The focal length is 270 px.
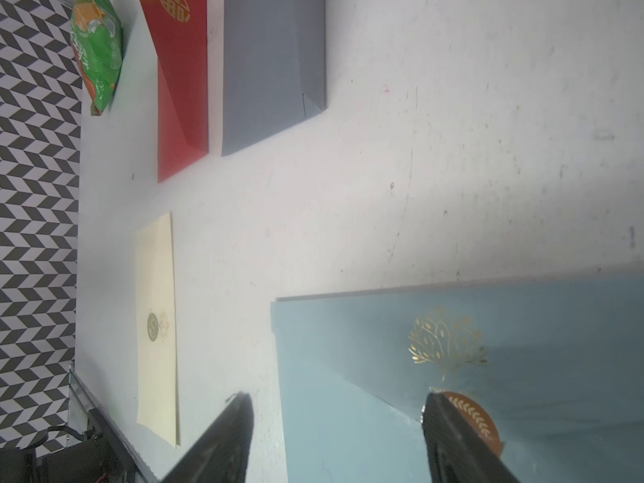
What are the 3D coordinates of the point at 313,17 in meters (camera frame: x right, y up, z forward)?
(-0.005, 0.125, 0.166)

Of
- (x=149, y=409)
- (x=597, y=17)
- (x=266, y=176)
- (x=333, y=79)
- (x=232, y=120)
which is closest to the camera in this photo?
(x=597, y=17)

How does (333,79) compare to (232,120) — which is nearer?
(333,79)

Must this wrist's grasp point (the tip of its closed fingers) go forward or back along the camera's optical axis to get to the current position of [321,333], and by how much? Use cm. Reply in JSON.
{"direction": "forward", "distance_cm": 5.9}

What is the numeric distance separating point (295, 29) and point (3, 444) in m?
0.85

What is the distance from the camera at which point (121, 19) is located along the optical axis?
16.35 inches

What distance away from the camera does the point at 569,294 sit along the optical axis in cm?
8.7

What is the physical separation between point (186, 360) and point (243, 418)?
0.670 ft

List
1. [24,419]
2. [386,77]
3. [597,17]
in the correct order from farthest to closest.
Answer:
[24,419]
[386,77]
[597,17]

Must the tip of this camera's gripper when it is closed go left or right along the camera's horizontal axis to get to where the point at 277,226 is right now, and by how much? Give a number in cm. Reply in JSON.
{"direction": "left", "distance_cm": 3.0}

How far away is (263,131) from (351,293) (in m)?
0.12

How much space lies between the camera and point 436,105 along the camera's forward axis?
0.393ft

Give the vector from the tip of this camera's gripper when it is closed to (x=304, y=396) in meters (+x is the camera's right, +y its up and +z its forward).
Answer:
(-0.011, -0.032, 0.064)

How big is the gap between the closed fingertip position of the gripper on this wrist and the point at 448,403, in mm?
41

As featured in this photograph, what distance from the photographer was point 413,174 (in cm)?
12.5

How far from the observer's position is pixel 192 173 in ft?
0.84

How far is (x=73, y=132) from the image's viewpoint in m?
0.58

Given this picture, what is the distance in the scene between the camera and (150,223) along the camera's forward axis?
1.034ft

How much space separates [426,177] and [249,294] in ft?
0.46

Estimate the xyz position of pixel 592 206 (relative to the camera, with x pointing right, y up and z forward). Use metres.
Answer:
(0.088, 0.011, 0.087)

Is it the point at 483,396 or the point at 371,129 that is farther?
the point at 371,129

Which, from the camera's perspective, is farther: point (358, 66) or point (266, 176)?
point (266, 176)

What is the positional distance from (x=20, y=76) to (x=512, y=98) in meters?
0.80

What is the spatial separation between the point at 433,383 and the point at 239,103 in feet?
0.71

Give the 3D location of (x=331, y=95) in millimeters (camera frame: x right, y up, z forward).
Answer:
(6, 78, 157)

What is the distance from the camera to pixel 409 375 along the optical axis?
0.385 feet

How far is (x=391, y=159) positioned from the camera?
13.2 cm
